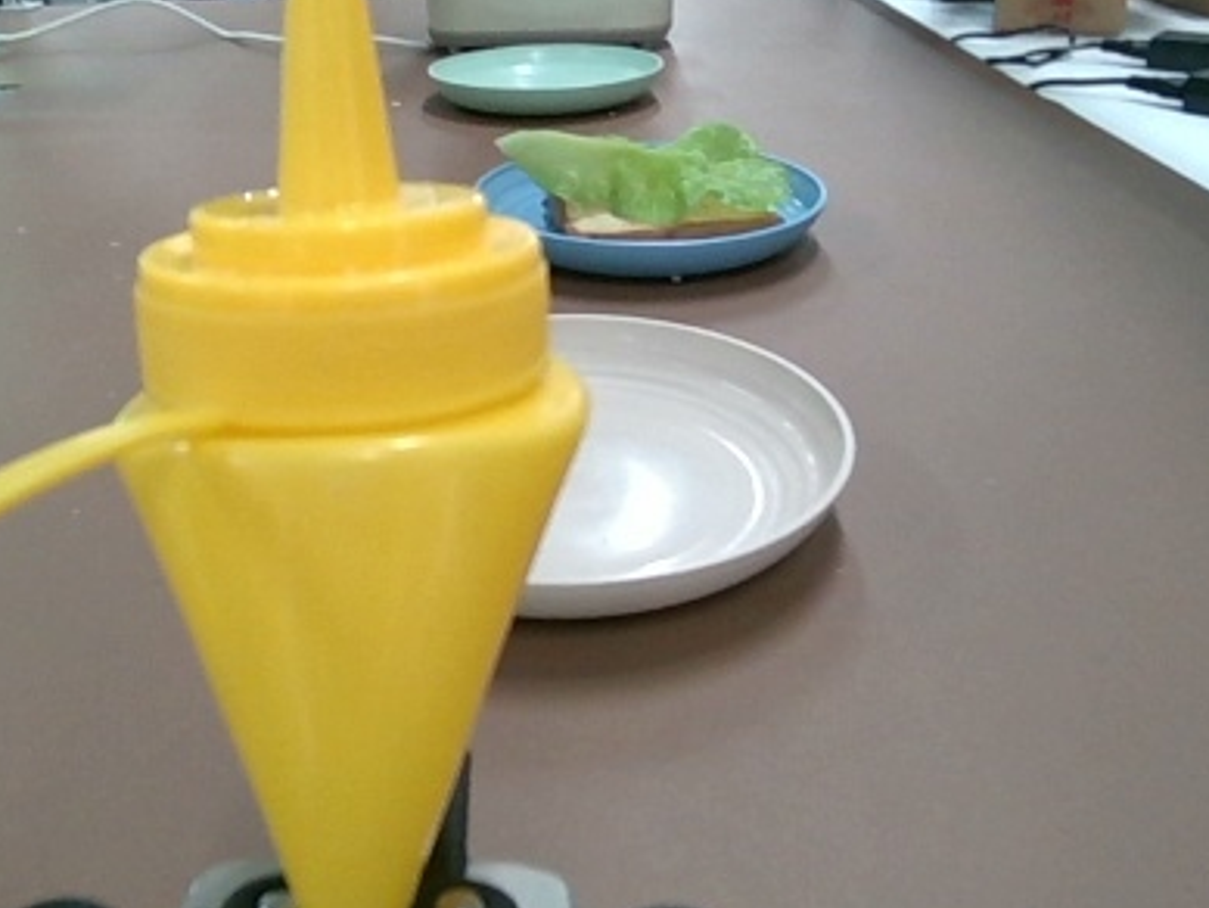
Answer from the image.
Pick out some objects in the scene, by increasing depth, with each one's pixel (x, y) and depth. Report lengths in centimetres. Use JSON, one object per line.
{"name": "white plate", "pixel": [703, 458], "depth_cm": 43.5}
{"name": "bread slice", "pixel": [570, 219], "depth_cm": 65.0}
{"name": "green lettuce leaf", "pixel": [713, 169], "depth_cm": 66.4}
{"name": "blue plate", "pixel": [508, 191], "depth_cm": 70.1}
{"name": "white plate", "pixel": [536, 79], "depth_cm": 102.6}

